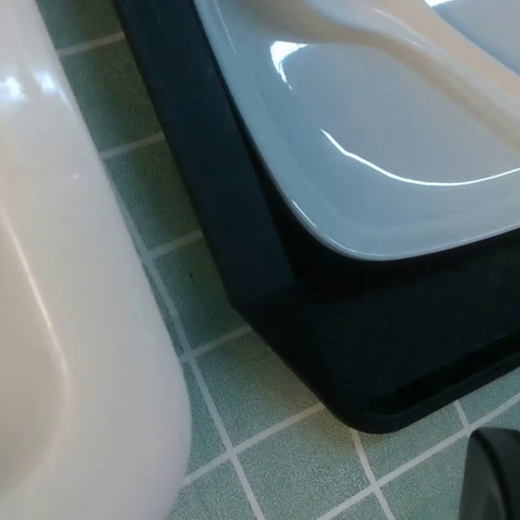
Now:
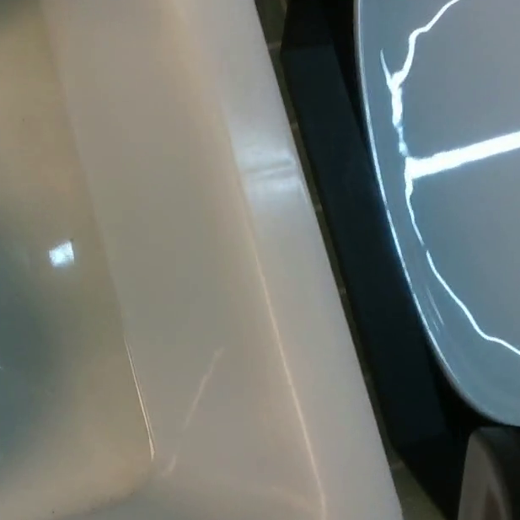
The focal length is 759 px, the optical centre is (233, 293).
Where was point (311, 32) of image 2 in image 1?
out of view
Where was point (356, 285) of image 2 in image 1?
[172, 119]
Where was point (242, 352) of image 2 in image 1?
out of view
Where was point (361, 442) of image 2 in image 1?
[108, 281]
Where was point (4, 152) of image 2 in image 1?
out of view
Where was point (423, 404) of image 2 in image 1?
[264, 255]
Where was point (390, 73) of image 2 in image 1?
out of view
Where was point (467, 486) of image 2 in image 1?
on the gripper
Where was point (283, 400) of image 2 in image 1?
out of view
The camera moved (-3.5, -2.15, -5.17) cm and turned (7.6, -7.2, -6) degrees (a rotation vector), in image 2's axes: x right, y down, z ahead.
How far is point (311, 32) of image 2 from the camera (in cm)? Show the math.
Match in image 1: out of view, so can't triangulate
Estimated depth ≈ 34.2 cm
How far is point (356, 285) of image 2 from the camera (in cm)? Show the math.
Match in image 1: (172, 119)
Lens distortion: small
Without the rotation = (172, 119) rotated by (-7.6, 7.2, 6) degrees = (281, 222)
Shift in x = 281 - 356 = -75 px
Pixels from centre = 281 - 233 = 48 px
Depth = (focal length × move right - pixels from centre × move ahead) / shift = (759 × (-3.5) - 48 × (-5.17)) / (-75) = (-2656.5 - (-248.16)) / (-75) = -2408.34 / (-75) = 32.1 cm
